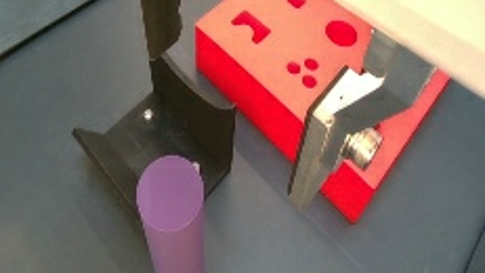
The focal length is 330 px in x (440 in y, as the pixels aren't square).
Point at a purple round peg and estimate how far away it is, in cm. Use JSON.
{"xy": [171, 190], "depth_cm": 15.9}
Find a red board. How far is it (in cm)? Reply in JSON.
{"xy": [276, 45], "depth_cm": 35.5}
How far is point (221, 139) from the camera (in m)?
0.317
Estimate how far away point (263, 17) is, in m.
0.375
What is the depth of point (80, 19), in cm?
44.8
